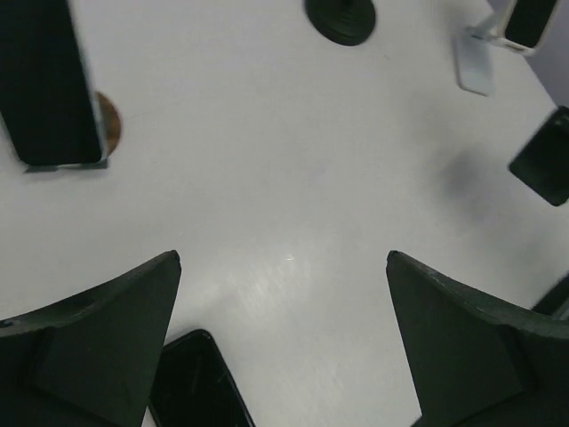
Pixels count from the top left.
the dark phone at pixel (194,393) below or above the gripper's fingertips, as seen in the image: Below
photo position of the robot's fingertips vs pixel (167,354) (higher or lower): Higher
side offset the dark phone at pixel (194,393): Left: 83 mm
